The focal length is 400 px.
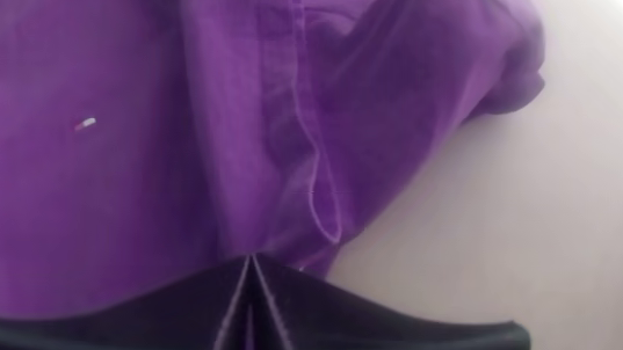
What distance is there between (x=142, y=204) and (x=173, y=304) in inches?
4.45

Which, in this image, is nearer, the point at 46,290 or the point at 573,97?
the point at 46,290

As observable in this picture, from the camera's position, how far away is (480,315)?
0.16 meters

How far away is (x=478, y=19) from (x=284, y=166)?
10.1 cm

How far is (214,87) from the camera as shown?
0.14 metres

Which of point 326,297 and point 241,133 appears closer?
point 326,297

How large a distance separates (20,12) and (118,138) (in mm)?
152

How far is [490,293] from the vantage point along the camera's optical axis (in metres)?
0.16

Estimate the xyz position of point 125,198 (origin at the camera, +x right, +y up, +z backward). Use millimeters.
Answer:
(-82, -11, -163)

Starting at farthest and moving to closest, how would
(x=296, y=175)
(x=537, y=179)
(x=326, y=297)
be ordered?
(x=537, y=179) > (x=296, y=175) > (x=326, y=297)

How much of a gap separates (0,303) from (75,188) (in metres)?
0.07

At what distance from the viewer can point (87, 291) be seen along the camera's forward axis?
0.14 meters

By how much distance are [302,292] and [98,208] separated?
12.9 centimetres

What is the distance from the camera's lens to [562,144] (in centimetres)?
19.6

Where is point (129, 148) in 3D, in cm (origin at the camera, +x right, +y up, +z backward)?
(-8.5, 1.2, -17.3)

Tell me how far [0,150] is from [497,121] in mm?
263

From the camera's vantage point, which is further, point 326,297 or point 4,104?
point 4,104

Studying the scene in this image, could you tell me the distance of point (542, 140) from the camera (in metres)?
0.20

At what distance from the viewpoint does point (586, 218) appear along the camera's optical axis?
0.589 ft

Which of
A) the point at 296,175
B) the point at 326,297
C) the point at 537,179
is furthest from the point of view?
the point at 537,179

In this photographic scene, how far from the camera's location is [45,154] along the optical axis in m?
0.17

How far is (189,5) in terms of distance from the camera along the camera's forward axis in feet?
0.51

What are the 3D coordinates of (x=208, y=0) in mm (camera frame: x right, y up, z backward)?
(-42, 74, -153)
